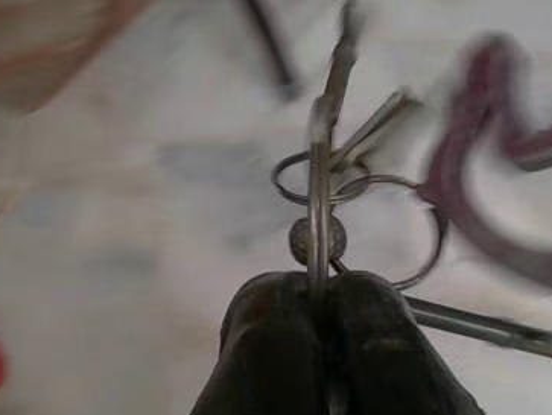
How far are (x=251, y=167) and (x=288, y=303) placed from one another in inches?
23.01

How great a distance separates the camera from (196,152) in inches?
27.08

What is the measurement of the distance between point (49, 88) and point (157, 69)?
30.9cm

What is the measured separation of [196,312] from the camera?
654mm

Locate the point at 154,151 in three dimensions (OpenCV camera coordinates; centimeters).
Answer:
(-13.8, -6.3, 70.6)

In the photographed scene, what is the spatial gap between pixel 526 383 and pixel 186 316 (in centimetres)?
35.5

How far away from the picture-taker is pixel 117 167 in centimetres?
71.9

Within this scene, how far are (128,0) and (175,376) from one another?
394 mm

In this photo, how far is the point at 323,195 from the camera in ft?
0.337

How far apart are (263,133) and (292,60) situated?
0.085 m

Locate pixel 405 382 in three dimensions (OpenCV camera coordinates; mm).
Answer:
(14, 19, 63)

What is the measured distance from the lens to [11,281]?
738mm

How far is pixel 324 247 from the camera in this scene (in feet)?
0.329

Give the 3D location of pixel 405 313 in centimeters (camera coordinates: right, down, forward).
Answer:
(1.7, 1.4, 7.8)

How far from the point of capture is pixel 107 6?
1.337 feet

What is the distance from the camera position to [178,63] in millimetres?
716

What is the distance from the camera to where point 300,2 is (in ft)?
2.265
